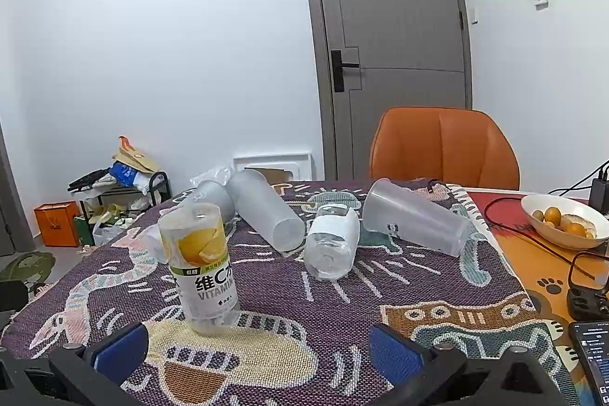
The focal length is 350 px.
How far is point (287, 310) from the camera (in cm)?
36.7
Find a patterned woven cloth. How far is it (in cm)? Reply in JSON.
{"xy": [295, 360], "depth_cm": 30.1}
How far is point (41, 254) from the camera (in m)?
2.342
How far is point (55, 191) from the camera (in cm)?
235.2
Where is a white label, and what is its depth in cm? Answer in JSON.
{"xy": [207, 290], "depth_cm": 31.9}
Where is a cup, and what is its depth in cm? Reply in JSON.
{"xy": [259, 206], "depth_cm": 51.6}
